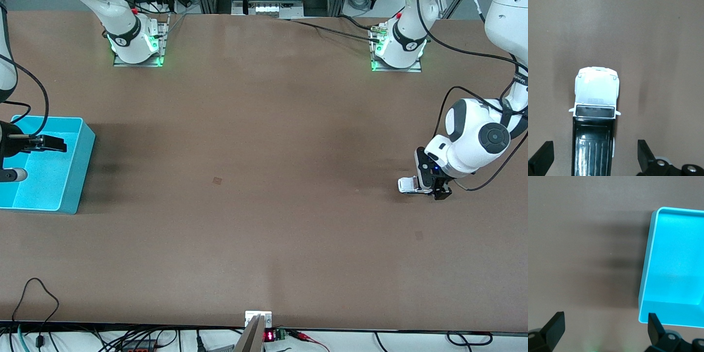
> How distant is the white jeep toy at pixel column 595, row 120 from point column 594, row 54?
About 85 millimetres.
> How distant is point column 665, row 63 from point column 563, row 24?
About 139 millimetres.
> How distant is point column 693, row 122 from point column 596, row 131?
About 143 millimetres.
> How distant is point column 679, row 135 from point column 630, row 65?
About 122 millimetres.
